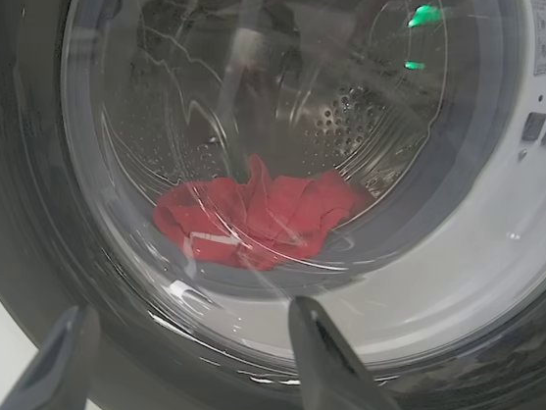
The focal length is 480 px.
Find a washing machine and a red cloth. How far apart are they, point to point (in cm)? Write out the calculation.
Washing machine: pixel (523, 59), depth ≈ 31.5 cm
Red cloth: pixel (253, 226), depth ≈ 39.6 cm
Offset across the image ≈ 20.5 cm
Depth offset = 39.6 − 31.5 = 8.1 cm
Total distance = √(offset across the image² + depth offset²) = √(20.5² + 8.1²) = 22.0 cm
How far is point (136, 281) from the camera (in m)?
0.360
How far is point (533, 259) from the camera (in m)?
0.362
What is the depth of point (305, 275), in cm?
40.1
